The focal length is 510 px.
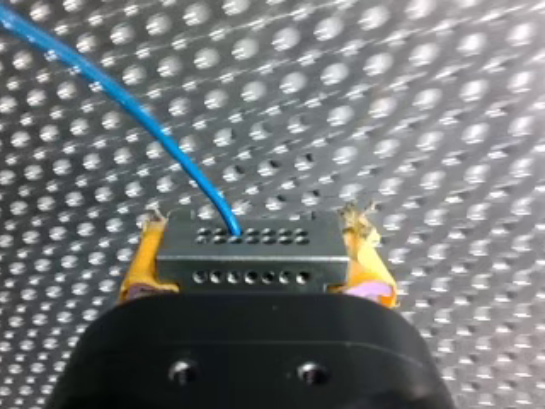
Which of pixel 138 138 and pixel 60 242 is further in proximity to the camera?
pixel 60 242

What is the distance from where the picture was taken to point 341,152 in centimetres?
28.9

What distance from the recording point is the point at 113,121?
0.30m

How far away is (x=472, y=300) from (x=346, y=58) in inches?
6.35

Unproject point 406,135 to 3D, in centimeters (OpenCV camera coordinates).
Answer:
(7.2, -3.7, 27.9)

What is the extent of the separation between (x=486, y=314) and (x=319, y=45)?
0.19m

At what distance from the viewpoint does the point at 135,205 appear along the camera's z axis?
32.5cm

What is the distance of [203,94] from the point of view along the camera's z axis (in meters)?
0.29

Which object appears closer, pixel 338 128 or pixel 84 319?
pixel 338 128

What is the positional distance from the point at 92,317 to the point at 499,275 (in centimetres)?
27.3

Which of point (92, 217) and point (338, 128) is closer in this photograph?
point (338, 128)

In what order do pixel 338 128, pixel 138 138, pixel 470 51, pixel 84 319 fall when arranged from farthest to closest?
1. pixel 84 319
2. pixel 138 138
3. pixel 338 128
4. pixel 470 51

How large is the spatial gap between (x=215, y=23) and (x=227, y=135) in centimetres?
6.1

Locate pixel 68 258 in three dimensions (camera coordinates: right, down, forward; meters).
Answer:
(-0.141, 0.037, 0.350)

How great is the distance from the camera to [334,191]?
0.30 metres

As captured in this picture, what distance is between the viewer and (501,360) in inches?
12.72

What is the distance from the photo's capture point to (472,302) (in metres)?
0.31

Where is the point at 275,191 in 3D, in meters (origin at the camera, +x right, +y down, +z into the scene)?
(0.001, -0.008, 0.305)

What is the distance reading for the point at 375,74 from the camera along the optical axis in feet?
0.89

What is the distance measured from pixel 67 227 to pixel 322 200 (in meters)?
0.17

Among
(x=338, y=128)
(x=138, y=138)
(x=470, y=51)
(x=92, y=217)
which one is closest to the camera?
(x=470, y=51)

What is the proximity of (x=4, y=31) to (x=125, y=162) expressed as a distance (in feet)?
0.33

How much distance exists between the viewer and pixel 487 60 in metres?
0.26
